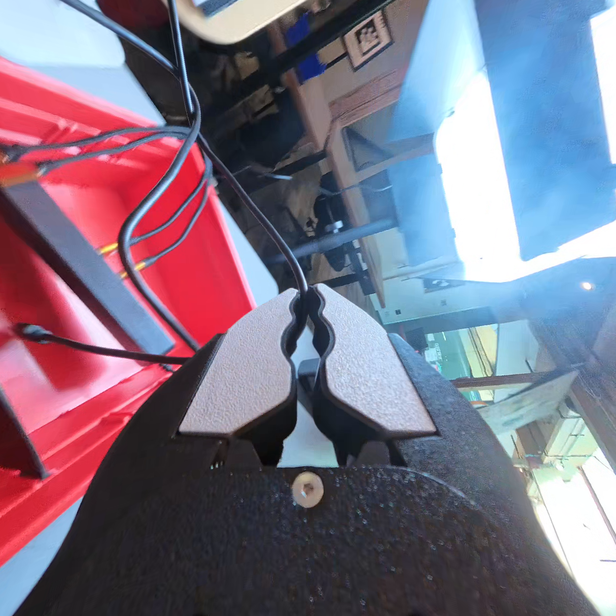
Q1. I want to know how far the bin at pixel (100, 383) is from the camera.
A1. 22.7 centimetres

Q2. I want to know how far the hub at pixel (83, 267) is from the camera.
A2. 17.9 centimetres

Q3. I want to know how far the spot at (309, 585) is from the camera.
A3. 3.9 centimetres

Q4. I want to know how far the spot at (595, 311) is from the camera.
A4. 366.1 centimetres

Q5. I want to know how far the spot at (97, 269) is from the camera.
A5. 18.4 centimetres

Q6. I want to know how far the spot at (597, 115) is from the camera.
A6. 15.9 centimetres

